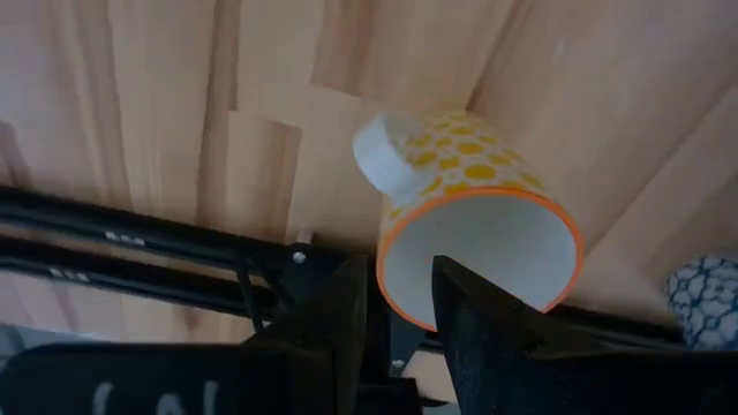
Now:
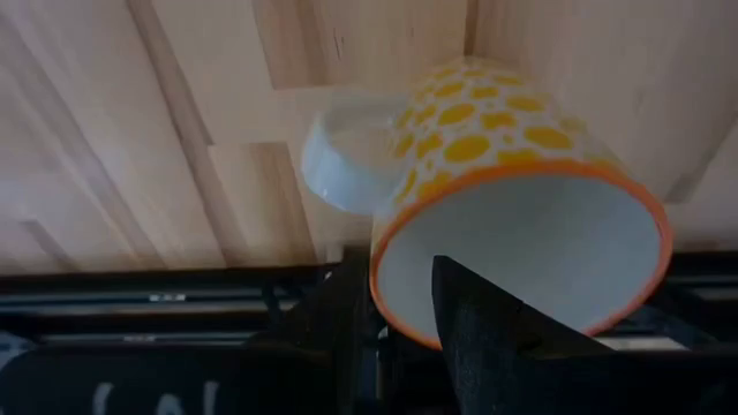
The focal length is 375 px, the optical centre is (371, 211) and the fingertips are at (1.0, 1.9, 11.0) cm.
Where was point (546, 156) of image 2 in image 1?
[528, 192]
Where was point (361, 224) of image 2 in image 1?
[336, 216]
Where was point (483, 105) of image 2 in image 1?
[489, 148]
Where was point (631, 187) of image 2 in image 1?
[570, 225]
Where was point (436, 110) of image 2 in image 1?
[453, 141]
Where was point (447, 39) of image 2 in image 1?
[457, 92]
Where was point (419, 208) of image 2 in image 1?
[439, 203]
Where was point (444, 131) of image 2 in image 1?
[462, 157]
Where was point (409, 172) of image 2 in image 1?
[435, 176]
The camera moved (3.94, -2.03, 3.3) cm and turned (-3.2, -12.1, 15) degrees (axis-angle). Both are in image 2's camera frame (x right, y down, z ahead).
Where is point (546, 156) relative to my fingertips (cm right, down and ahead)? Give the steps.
In image 1: (528, 192)
Lens distortion: small
With the camera's turn undone = (528, 192) rotated by (3.2, 12.1, -15) degrees = (617, 111)
Disparity in x = 617 - 546 = 71 px
Pixels from centre = 617 - 371 = 246 px
Depth = (focal length × move right - pixels from centre × move ahead) / disparity = (375 × 3.94 - 246 × 3.3) / 71 = (1477.5 - 811.8) / 71 = 665.7 / 71 = 9.4 cm
Right of the camera = (x - centre x) × depth / focal length = (546 - 371) × 9.4 / 375 = 4.4 cm
Down from the camera = (y - centre y) × depth / focal length = (156 - 211) × 9.4 / 375 = -1.4 cm
Offset = (right, down, depth) - fingertips = (4.4, -1.4, 9.4) - (1.0, 1.9, 11.0) = (3.4, -3.3, -1.6) cm
If I closed now, would that point be between the fingertips? no
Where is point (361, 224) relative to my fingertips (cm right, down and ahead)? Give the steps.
In image 1: (336, 216)
Lens distortion: small
With the camera's turn undone = (336, 216) rotated by (3.2, 12.1, -15) degrees = (414, 194)
Disparity in x = 414 - 361 = 53 px
Pixels from centre = 414 - 371 = 43 px
Depth = (focal length × move right - pixels from centre × move ahead) / disparity = (375 × 3.94 - 43 × 3.3) / 53 = (1477.5 - 141.9) / 53 = 1335.6 / 53 = 25.2 cm
Right of the camera = (x - centre x) × depth / focal length = (361 - 371) × 25.2 / 375 = -0.7 cm
Down from the camera = (y - centre y) × depth / focal length = (224 - 211) × 25.2 / 375 = 0.9 cm
Offset = (right, down, depth) - fingertips = (-0.7, 0.9, 25.2) - (1.0, 1.9, 11.0) = (-1.7, -1.0, 14.2) cm
If I closed now, would that point be between the fingertips? no
